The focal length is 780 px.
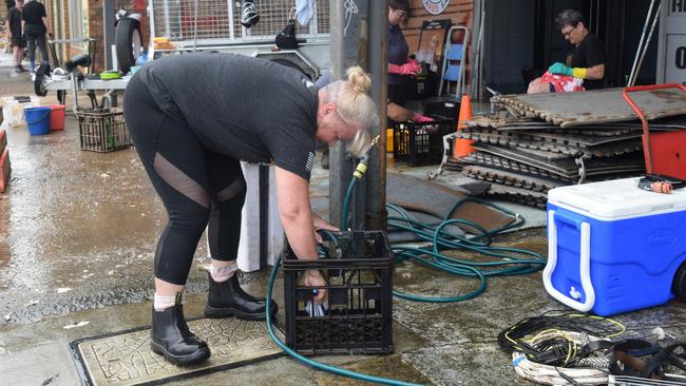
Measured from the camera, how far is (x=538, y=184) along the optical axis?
19.4 ft

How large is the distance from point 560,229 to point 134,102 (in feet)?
7.21

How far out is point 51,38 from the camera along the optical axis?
82.6ft

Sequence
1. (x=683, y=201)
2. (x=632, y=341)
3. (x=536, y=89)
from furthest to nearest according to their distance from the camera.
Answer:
(x=536, y=89) > (x=683, y=201) > (x=632, y=341)

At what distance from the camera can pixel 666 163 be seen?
5.75 meters

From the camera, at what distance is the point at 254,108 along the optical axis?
322 centimetres

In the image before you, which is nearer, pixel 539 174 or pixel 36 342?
pixel 36 342

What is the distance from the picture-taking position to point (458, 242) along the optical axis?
5.12 metres

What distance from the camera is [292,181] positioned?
3.13 meters

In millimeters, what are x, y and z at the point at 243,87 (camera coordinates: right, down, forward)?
(-417, -443, 3260)

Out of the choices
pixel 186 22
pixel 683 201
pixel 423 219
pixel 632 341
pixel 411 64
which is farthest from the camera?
pixel 186 22

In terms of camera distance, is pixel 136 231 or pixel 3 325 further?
pixel 136 231

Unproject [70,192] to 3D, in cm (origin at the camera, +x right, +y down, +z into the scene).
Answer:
(-248, 0, 709)

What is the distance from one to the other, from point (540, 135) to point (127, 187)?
381cm

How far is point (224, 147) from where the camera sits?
11.2 ft

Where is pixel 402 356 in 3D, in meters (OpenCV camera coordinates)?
(0.27, 0.73, 3.48)

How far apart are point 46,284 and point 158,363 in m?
1.51

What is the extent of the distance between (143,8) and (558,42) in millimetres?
8758

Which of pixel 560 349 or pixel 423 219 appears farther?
pixel 423 219

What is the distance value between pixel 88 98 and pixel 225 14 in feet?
20.0

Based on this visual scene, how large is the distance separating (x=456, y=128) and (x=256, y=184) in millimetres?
3860

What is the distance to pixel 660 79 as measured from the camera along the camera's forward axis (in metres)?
9.01

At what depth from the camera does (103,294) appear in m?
4.39
